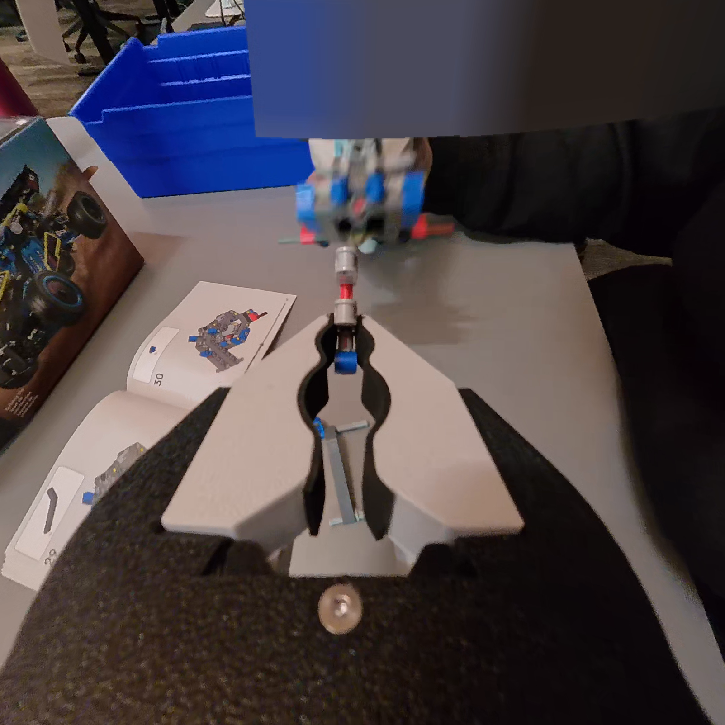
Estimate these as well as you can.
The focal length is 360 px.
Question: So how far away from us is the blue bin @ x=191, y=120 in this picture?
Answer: About 14.1 inches

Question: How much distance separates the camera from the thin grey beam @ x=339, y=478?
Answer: About 9.7 inches

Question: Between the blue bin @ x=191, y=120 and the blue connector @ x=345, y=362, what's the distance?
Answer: About 14.8 inches

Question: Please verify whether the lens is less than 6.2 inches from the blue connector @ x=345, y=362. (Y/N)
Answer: Y

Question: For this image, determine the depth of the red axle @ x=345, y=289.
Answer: About 5.1 inches

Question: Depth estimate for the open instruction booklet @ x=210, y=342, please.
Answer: About 11.9 inches

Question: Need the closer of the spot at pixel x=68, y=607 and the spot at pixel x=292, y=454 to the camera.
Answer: The spot at pixel x=68, y=607

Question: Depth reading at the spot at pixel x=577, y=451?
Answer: About 10.0 inches

